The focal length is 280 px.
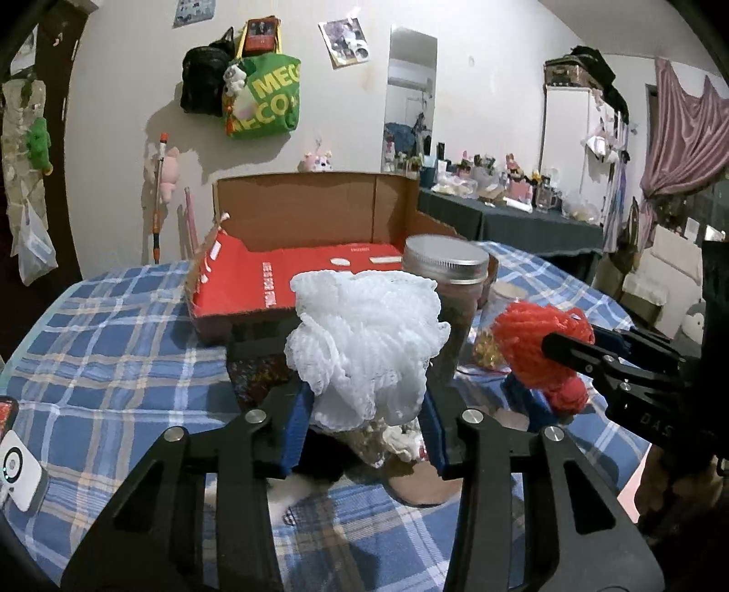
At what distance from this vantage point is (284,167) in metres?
1.192

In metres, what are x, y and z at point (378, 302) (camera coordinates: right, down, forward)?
(0.006, 0.005, 0.110)

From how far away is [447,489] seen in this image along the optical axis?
13.7cm

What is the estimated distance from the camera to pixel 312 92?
3.464 ft

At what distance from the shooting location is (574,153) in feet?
4.412

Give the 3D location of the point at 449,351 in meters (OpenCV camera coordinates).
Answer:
(0.060, 0.042, 0.183)

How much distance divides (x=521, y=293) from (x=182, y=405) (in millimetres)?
309

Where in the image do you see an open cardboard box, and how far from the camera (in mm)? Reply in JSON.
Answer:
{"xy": [319, 205], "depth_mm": 473}

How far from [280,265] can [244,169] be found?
3.158 ft

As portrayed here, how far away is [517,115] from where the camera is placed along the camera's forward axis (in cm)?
143.9

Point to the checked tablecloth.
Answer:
(113, 364)

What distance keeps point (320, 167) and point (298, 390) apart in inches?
48.71

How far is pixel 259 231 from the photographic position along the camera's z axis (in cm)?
45.8

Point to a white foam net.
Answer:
[365, 346]

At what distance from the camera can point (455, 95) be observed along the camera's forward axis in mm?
1267

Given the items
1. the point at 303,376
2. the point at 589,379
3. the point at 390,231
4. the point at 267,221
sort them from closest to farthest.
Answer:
the point at 303,376 < the point at 589,379 < the point at 267,221 < the point at 390,231

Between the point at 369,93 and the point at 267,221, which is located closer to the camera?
the point at 267,221

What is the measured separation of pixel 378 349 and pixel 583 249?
1.707m

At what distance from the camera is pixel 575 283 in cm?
41.3

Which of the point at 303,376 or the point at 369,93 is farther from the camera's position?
the point at 369,93
